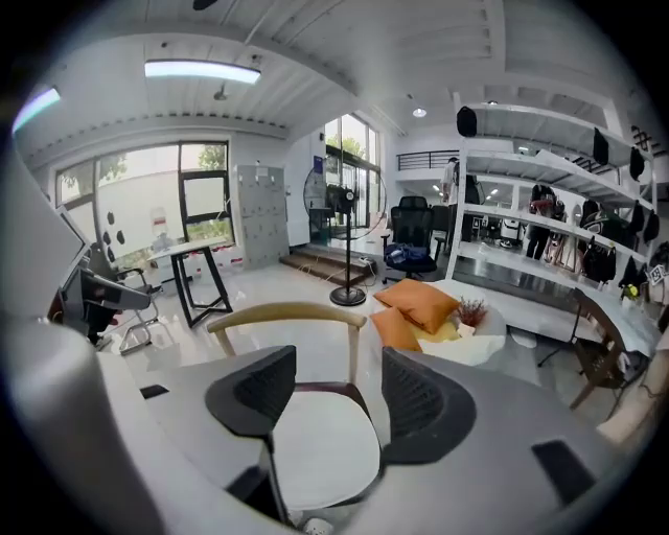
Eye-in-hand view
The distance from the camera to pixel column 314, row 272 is 2.59m.
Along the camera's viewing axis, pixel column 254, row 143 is 2.70m out.
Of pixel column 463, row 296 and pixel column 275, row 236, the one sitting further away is pixel column 275, row 236.
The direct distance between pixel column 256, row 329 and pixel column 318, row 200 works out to 3.93m.
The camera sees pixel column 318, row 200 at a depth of 4.36m.
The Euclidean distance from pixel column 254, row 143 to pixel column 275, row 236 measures 2.18m.
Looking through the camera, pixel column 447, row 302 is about 1.01m away.
